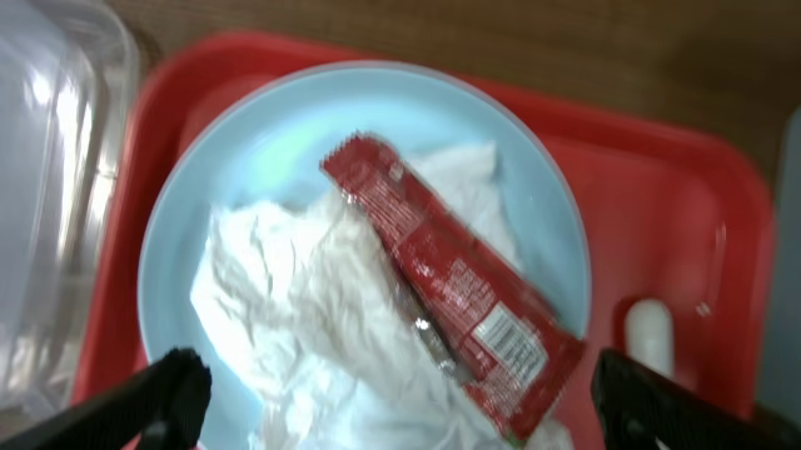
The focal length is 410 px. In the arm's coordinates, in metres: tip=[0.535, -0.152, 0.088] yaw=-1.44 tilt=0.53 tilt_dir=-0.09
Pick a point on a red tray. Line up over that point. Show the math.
Red tray: at (671, 193)
Going straight down, the gripper lands at: (374, 314)
Error right in the picture ≈ 0.149 m
Error up in the picture ≈ 0.059 m
Picture right, in the arm's axes = (cos(yaw), sin(yaw)) = (cos(-1.44), sin(-1.44)) = (0.130, -0.991)
Picture up, in the arm's axes = (-sin(yaw), cos(yaw)) = (0.991, 0.130)
Move = error right × picture right + error up × picture up = 0.149 × (0.130, -0.991) + 0.059 × (0.991, 0.130) = (0.078, -0.140) m
Target = tip + move = (0.535, -0.152) + (0.078, -0.140) = (0.613, -0.292) m
Distance to move = √(0.078² + (-0.140)²) = 0.160 m
Lined up before moving (within 0.02 m)? 0.160 ≥ 0.02, so no
